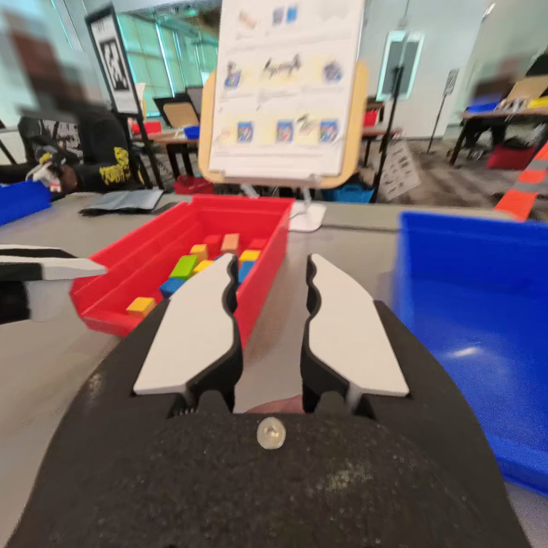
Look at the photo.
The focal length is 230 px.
Distance from the spot at x=252, y=204 to the spot at x=390, y=151, in centimetres?
214.9 cm
Please report the distance between the lens and the spot at x=281, y=278. [centimetres]
40.2 cm
Taking the spot at x=222, y=349 as the reference, how far behind it is the spot at x=134, y=107 in depth, in centimetres?
83.5 cm
What's nearer the camera in this picture, the spot at x=252, y=204 or the spot at x=24, y=170?
the spot at x=252, y=204
What's the straight distance from the spot at x=134, y=107 over to the spot at x=162, y=139, in centimetres?
181.6 cm
camera to the spot at x=162, y=139 distance pls
[centimetres]
243.0 cm
